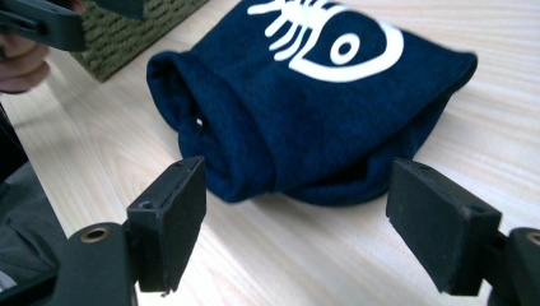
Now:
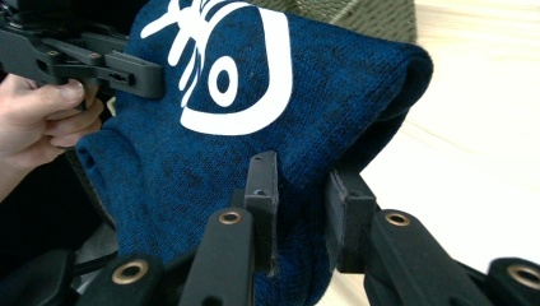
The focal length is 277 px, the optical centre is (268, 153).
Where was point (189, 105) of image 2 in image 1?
moved
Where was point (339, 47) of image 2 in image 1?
moved
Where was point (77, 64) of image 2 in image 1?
out of view
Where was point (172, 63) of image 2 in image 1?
moved
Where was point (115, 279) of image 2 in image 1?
on the gripper
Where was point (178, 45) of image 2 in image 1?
moved
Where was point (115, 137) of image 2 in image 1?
moved
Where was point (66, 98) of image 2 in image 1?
out of view
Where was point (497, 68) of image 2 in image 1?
out of view
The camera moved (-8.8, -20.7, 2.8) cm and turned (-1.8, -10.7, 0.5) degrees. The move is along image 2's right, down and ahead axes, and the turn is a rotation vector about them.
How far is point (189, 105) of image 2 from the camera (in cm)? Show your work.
Match in image 1: it moved, so can't triangulate
Estimated depth: about 15.8 cm
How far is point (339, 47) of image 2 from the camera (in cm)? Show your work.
Match in image 1: it moved, so can't triangulate
Estimated depth: about 8.9 cm
